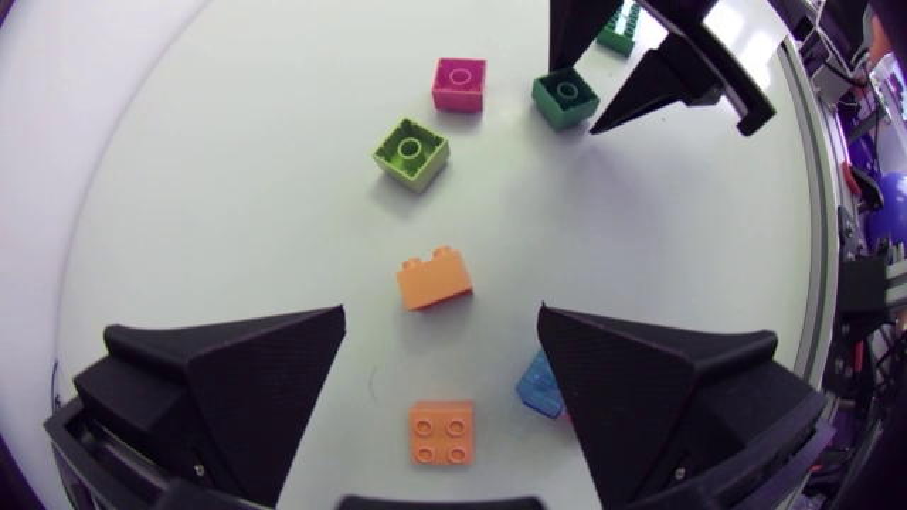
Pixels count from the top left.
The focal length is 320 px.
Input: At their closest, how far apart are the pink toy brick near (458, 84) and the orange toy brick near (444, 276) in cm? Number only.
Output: 9.5
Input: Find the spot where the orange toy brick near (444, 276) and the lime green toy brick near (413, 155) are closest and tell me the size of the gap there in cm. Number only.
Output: 4.0
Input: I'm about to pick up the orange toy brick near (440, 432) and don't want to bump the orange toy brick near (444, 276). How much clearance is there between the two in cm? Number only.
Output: 4.8
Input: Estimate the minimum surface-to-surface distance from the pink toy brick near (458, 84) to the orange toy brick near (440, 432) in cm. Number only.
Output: 16.7
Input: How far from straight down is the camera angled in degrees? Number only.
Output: 12
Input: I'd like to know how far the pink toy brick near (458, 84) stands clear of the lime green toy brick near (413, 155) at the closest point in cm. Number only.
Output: 2.0
